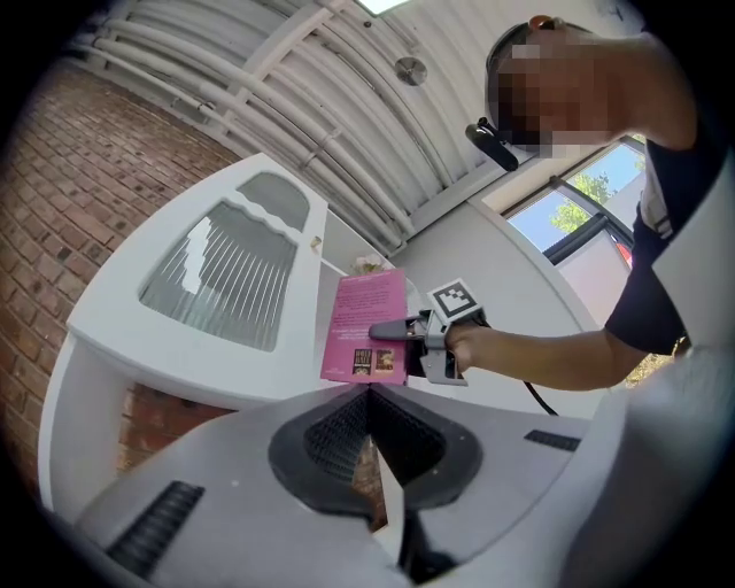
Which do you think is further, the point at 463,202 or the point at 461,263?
the point at 463,202

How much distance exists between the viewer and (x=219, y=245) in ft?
0.738

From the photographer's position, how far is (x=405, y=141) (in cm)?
129.6

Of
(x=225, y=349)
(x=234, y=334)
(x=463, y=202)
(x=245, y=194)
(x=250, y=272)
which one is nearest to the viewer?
(x=225, y=349)

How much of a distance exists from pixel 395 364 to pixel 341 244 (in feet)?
2.096

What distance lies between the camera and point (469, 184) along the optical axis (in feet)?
4.888

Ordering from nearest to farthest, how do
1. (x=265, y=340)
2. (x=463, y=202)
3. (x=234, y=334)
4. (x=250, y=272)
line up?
(x=234, y=334), (x=265, y=340), (x=250, y=272), (x=463, y=202)

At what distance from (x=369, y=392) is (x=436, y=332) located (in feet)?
0.569

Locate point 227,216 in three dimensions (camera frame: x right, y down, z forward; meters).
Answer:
(-0.264, -0.144, 0.256)

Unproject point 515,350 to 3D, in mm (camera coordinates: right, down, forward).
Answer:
(205, 81, 195)

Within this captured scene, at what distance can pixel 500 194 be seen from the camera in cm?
143.7

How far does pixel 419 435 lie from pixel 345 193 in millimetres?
1415

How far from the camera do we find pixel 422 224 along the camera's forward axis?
1.743 metres

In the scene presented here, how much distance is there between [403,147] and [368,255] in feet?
4.456

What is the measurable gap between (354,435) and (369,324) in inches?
9.82

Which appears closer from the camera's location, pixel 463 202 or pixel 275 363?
pixel 275 363

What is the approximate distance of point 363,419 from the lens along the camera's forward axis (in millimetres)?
93

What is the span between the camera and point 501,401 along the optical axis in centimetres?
75.2

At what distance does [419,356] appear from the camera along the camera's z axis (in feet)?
0.941

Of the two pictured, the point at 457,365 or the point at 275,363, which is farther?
the point at 457,365

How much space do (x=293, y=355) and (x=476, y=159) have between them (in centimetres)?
233.9

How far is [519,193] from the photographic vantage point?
4.654 feet

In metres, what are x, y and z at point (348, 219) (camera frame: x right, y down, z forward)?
(-0.177, -0.634, 1.416)
